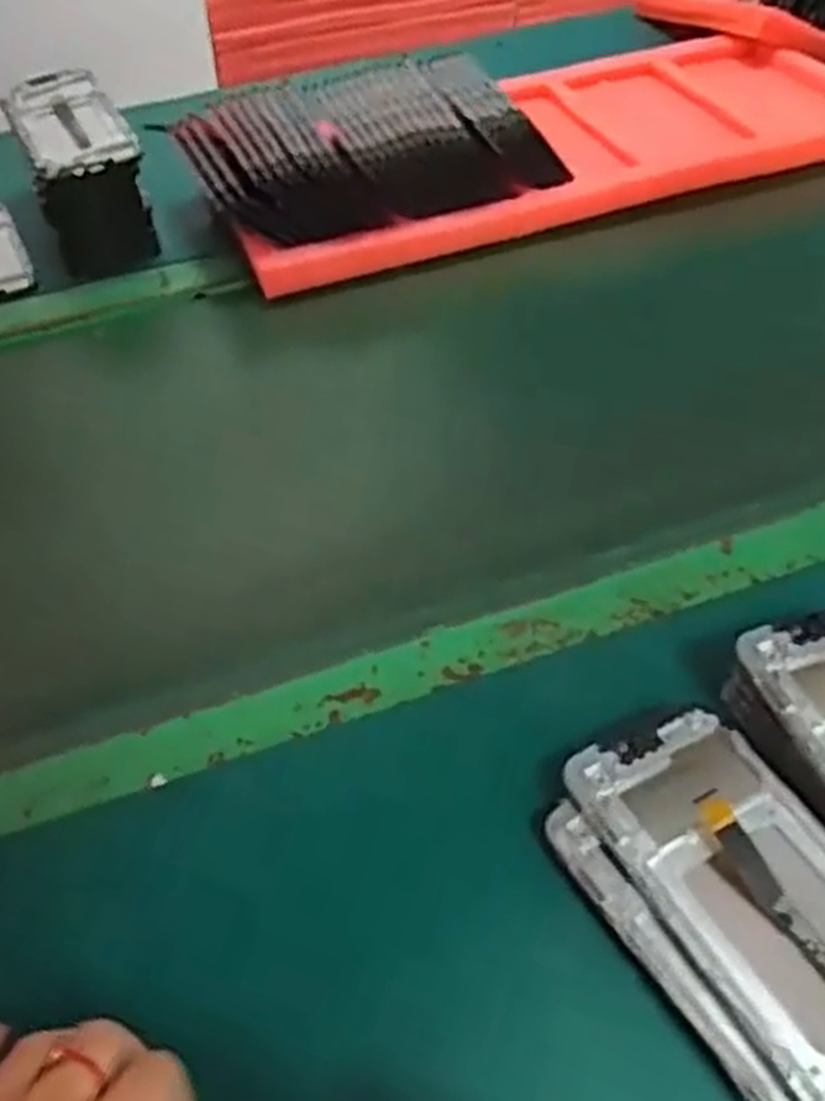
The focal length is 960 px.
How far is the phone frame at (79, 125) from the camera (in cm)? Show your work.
Opposite edges: (1, 101), (140, 155)
Real size ~ 11.4 cm
Size in pixels = sqrt((140 - 1)**2 + (155 - 101)**2) = 149 px
Depth = focal length * real size / size in pixels = 960 * 11.4 / 149 = 73.4 cm
